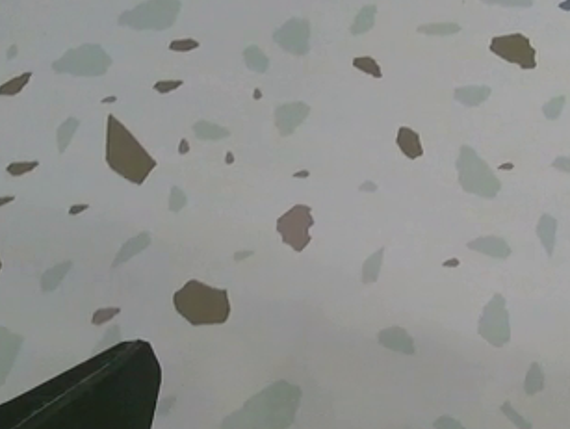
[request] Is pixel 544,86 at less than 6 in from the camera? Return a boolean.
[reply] False
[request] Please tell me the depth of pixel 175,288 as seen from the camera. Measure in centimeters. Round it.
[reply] In camera coordinates, pixel 175,288 has a depth of 24 cm.
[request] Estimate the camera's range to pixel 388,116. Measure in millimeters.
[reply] The estimated depth of pixel 388,116 from the camera is 259 mm.
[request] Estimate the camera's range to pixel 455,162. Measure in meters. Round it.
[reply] The z-distance from the camera to pixel 455,162 is 0.24 m.
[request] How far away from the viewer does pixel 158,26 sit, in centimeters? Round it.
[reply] From the viewpoint of this photo, pixel 158,26 is 30 cm away.
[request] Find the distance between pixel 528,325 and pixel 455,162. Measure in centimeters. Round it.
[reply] Taking depth into account, pixel 528,325 and pixel 455,162 are 6 cm apart.
